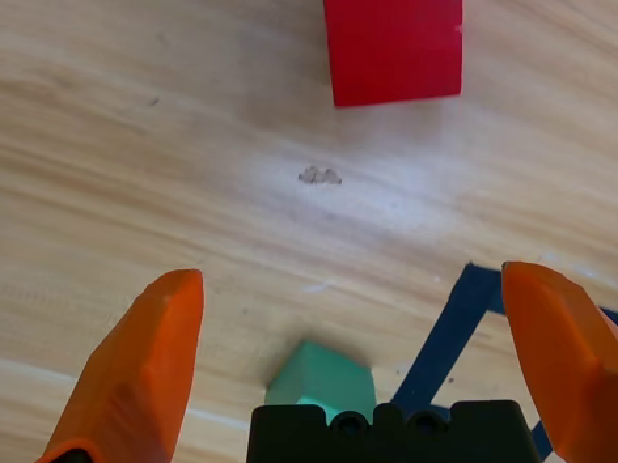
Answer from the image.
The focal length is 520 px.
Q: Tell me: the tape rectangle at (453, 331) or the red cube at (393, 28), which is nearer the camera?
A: red cube
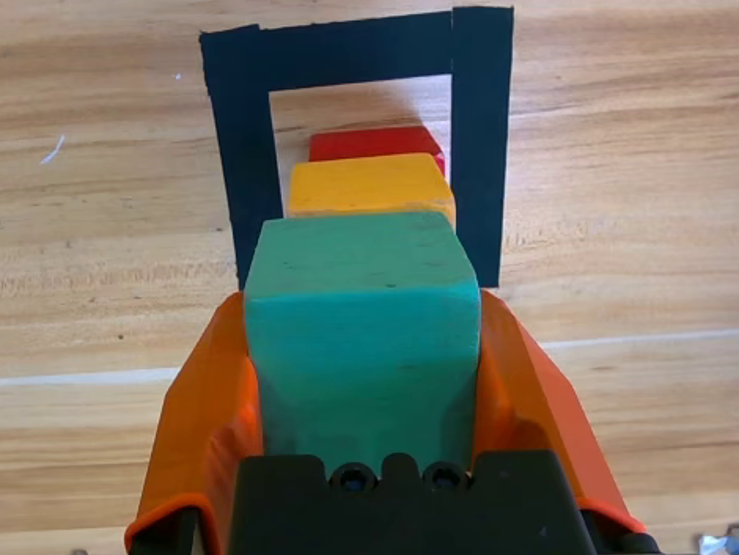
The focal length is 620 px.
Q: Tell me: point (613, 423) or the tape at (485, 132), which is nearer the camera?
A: tape at (485, 132)
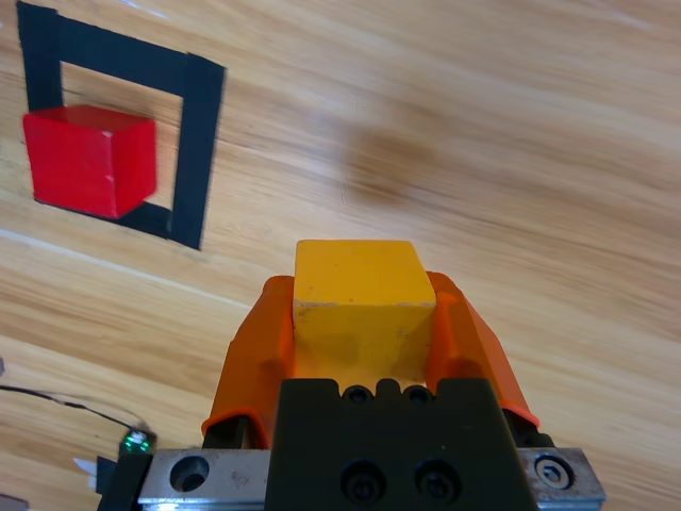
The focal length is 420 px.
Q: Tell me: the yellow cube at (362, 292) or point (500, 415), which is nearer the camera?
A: point (500, 415)
